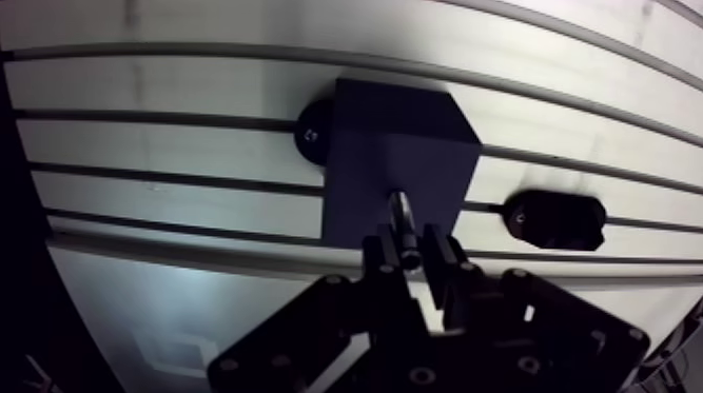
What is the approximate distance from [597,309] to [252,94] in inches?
8.73

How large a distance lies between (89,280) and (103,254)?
5.1 centimetres

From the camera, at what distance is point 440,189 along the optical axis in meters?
0.208

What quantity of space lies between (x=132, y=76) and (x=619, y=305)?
52.5 centimetres

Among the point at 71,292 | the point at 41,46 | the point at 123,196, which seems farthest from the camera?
the point at 71,292

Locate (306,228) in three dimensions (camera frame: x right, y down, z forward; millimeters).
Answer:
(-35, 25, 313)

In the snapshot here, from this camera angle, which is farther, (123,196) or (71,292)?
(71,292)

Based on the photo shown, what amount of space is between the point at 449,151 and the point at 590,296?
0.982ft

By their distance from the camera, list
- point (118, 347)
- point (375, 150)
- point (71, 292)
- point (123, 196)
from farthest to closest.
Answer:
point (118, 347) → point (71, 292) → point (123, 196) → point (375, 150)

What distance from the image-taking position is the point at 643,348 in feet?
0.291

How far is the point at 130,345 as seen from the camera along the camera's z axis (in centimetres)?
39.8

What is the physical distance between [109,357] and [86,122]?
329 millimetres

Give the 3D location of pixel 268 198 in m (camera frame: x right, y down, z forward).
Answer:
(-0.061, 0.002, 0.295)

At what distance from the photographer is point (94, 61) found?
0.728 feet

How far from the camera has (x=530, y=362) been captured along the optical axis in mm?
81

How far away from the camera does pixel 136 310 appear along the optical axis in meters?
0.357

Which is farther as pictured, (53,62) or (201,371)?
(201,371)

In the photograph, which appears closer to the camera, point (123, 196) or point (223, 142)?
point (223, 142)

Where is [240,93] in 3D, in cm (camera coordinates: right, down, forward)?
(-7.0, -6.6, 24.5)

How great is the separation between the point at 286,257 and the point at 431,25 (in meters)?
0.215

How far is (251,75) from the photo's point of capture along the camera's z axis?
239mm

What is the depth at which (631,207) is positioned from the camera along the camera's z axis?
0.313 m

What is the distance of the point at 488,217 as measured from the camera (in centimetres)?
31.4
